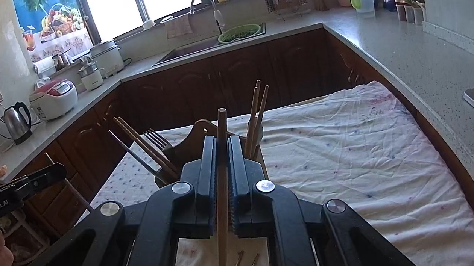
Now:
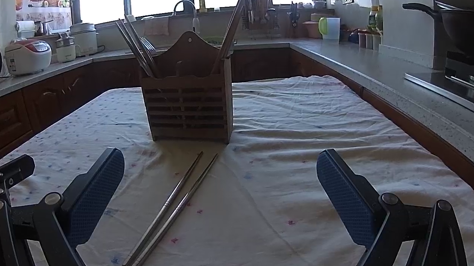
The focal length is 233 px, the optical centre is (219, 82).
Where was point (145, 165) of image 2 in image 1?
out of view
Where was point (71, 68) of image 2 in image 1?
[101, 98]
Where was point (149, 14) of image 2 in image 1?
[167, 14]
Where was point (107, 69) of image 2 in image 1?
[137, 87]
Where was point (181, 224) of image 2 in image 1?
out of view
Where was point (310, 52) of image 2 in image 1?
[349, 41]
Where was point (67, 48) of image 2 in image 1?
[92, 76]
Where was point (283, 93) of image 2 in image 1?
[328, 128]
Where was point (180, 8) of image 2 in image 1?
[198, 1]
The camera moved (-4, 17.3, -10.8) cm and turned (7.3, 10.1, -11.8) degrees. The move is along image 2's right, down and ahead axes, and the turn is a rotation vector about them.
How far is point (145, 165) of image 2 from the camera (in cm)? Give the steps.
Match in image 1: out of view, so can't triangulate
Depth ≈ 31.9 cm
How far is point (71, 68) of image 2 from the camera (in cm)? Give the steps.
Match in image 1: (101, 98)
Lens distortion: too large to triangulate
Depth ≈ 130.8 cm
